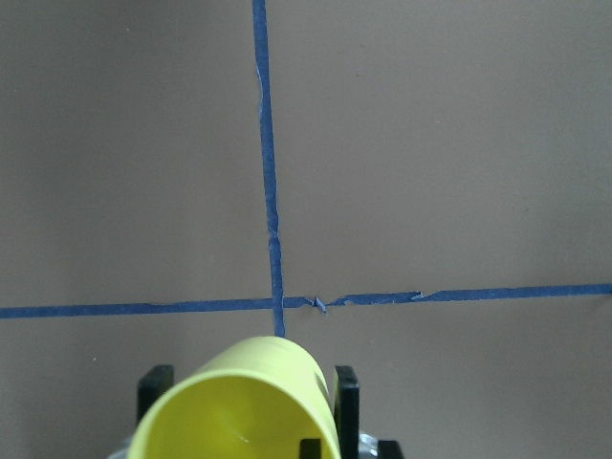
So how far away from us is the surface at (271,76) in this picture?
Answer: 35 centimetres.
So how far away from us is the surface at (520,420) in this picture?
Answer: 41 centimetres.
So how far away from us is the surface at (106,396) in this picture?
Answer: 40 centimetres.
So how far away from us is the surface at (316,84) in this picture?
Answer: 35 centimetres.
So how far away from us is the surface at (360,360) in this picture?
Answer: 40 centimetres.
